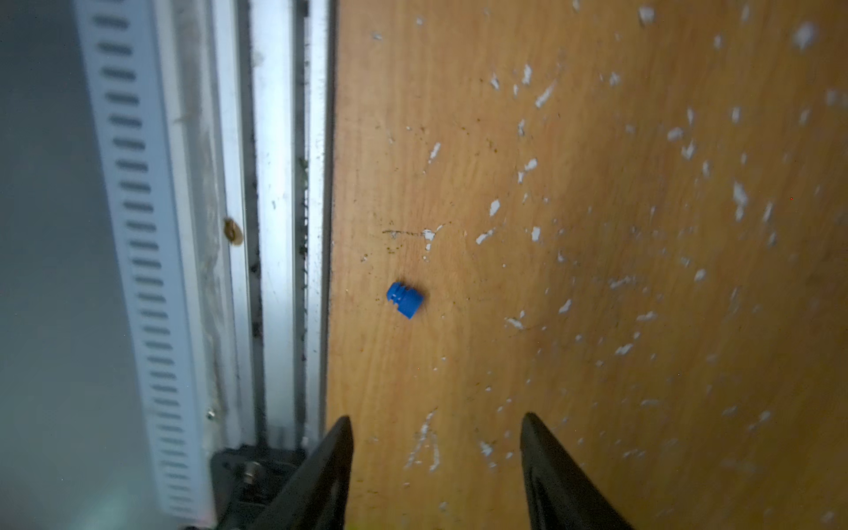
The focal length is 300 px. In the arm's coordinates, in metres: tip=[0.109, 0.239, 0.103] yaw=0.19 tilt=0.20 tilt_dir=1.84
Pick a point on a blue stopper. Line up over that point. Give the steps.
Blue stopper: pixel (402, 295)
Where the gripper would land: (433, 302)
Offset right in the picture ≈ -0.020 m
Offset up in the picture ≈ 0.006 m
Picture right, in the arm's axes = (cos(yaw), sin(yaw)) = (cos(0.19), sin(0.19)) = (0.982, 0.189)
Picture up, in the arm's axes = (-sin(yaw), cos(yaw)) = (-0.189, 0.982)
Move = offset right × picture right + offset up × picture up = -0.020 × (0.982, 0.189) + 0.006 × (-0.189, 0.982) = (-0.021, 0.002) m
Target = tip + move = (0.109, 0.239) + (-0.021, 0.002) = (0.088, 0.241) m
Length of the move = √((-0.021)² + 0.002²) = 0.021 m
Lined up already (within 0.02 m)? 0.021 ≥ 0.02, so no
